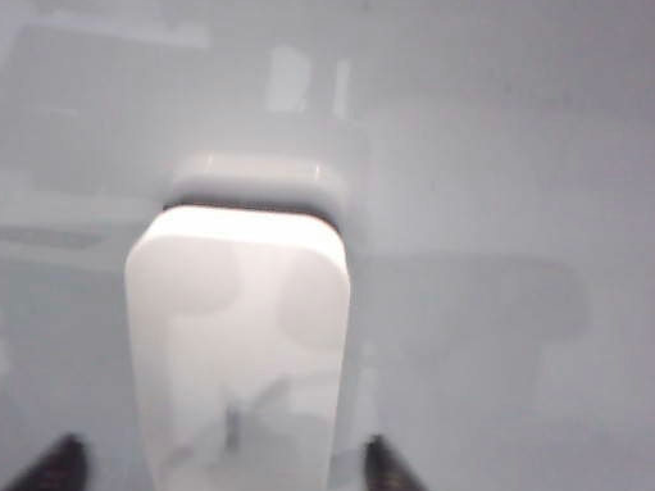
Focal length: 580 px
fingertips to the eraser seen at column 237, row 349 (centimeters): 6
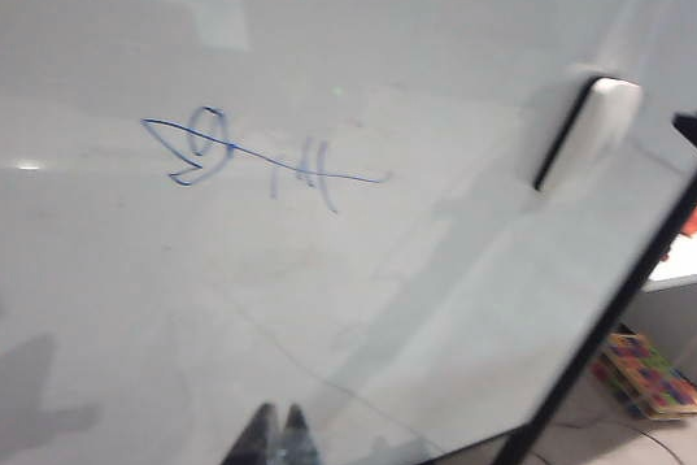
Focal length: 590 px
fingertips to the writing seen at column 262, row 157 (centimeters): 31
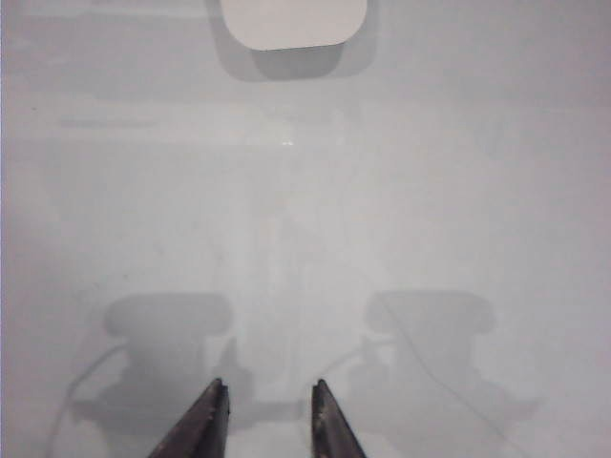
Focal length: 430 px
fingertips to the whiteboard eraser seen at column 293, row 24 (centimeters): 15
